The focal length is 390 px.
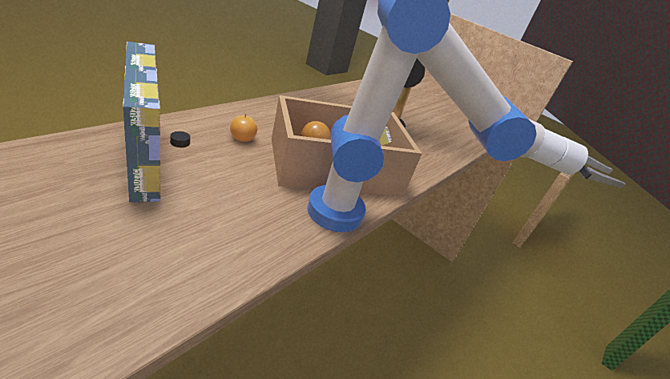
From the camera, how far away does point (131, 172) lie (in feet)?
2.17

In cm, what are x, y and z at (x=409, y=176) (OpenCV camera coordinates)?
(17.0, -2.9, 90.3)

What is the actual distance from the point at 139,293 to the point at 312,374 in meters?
0.99

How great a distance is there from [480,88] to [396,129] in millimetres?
333

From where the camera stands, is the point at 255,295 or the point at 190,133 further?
the point at 190,133

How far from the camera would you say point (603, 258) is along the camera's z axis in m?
2.46

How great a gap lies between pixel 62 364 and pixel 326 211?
1.499 feet

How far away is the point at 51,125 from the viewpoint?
216.3 cm

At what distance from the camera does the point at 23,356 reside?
1.499ft

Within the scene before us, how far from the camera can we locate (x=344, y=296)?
1705 millimetres

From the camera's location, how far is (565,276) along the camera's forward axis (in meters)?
2.21

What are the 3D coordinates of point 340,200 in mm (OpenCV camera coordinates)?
(10, 21, 754)

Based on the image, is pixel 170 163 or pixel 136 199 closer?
pixel 136 199

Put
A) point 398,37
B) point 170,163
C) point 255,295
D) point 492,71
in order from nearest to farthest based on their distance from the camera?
point 398,37
point 255,295
point 170,163
point 492,71

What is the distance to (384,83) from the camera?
2.040ft

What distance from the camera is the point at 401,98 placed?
1.13 metres

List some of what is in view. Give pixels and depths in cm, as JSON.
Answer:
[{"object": "cap", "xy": [179, 139], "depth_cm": 86.3}, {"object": "box", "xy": [142, 122], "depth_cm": 61.8}]

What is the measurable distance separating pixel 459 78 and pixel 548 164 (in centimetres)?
28.2
